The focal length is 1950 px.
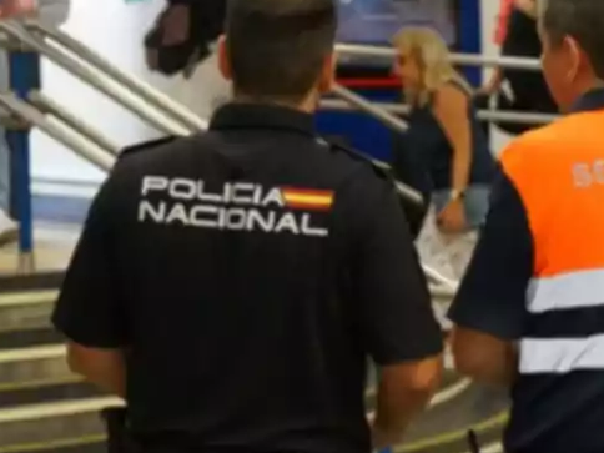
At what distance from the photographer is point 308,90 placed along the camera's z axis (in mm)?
2622

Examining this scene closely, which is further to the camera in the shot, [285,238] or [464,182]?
[464,182]

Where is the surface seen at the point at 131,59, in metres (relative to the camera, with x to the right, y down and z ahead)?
(-0.88, -0.87, 10.20)

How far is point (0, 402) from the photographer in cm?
566

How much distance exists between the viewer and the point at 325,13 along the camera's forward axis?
102 inches

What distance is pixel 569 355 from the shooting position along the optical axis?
238 centimetres

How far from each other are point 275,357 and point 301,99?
35cm

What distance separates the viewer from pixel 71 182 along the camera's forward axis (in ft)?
34.5

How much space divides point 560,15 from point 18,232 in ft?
16.2

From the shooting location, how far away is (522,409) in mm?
2436

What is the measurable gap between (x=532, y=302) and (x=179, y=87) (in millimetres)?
7209

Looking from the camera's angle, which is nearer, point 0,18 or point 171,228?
point 171,228

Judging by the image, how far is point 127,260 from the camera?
102 inches

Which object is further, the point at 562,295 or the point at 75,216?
the point at 75,216

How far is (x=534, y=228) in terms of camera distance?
2.39m

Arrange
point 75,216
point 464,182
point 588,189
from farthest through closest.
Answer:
point 75,216 → point 464,182 → point 588,189

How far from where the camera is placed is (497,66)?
8.69 m

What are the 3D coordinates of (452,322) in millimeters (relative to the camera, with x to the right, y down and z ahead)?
(191, 122, 2478)

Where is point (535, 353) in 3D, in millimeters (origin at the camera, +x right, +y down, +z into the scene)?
(289, 157, 2401)

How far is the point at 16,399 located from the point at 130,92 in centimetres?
177

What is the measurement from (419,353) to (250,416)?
24 centimetres

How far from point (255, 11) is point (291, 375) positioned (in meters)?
0.48

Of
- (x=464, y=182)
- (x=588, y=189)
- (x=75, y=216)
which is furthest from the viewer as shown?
(x=75, y=216)
